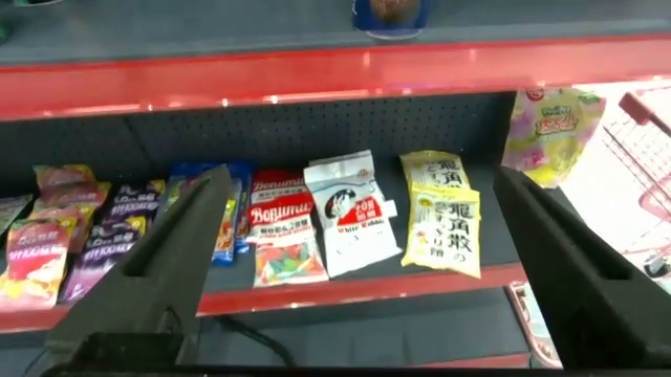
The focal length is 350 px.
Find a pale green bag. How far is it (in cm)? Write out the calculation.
Location: (550, 131)
Endpoints: (513, 111), (584, 147)
Apparent size = sqrt((584 - 513)^2 + (147 - 111)^2) = 80 px
True size: about 16.3 cm
Depth = focal length * true size / apparent size = 350 * 16.3 / 80 = 71.3 cm
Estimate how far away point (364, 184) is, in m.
0.672
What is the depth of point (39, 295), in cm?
57.8
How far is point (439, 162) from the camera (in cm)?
75.3
